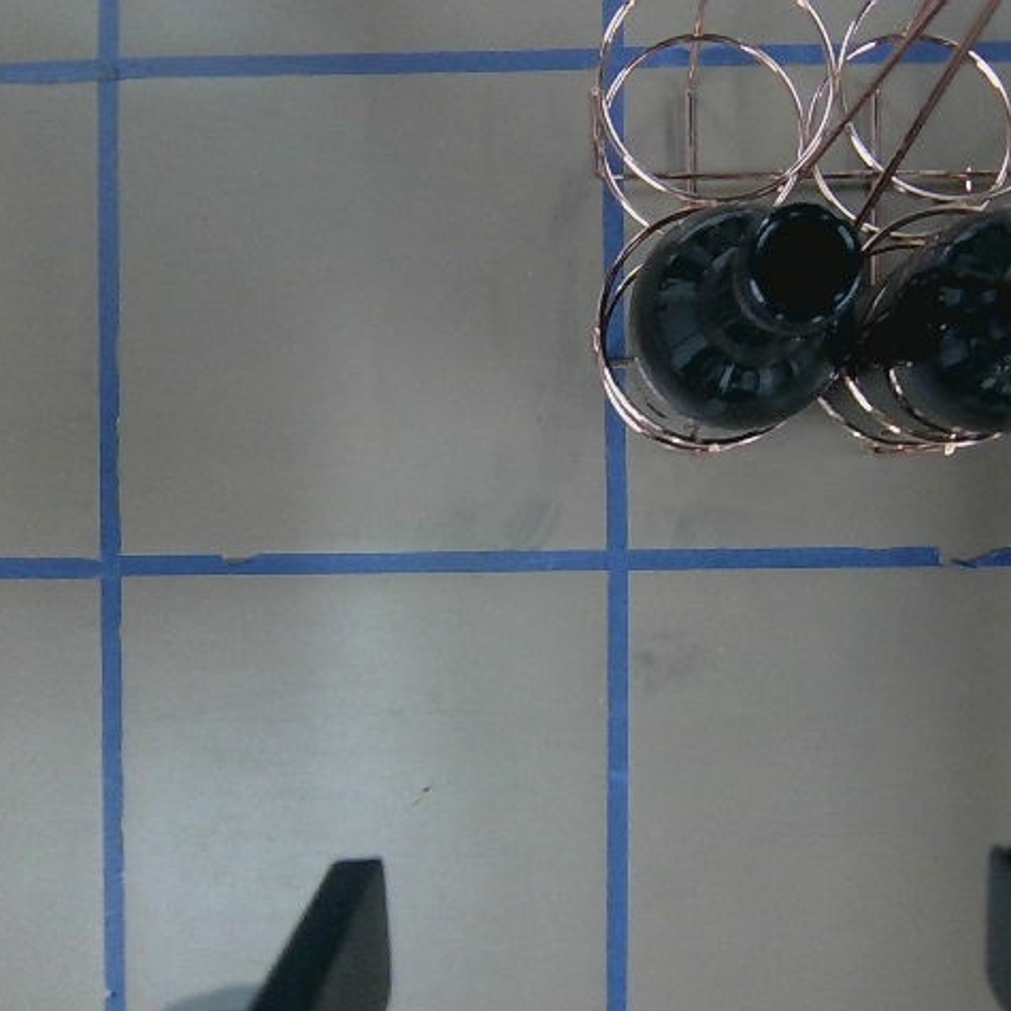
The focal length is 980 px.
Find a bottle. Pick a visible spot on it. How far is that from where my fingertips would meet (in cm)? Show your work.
Where the fingertips would meet: pixel (681, 874), depth ≈ 16.0 cm
Bottle: pixel (746, 292), depth ≈ 21.7 cm
Ahead = object depth - fingertip depth = 21.7 - 16.0 = 5.7 cm
Right of the fingertips ≈ 1.8 cm
Down from the fingertips ≈ -10.7 cm
Total distance = √(ahead² + right² + down²) = √(5.7² + 1.8² + (-10.7)²) = 12.3 cm
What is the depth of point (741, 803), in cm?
47.2
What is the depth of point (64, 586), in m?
0.474
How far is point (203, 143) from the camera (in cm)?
47.0
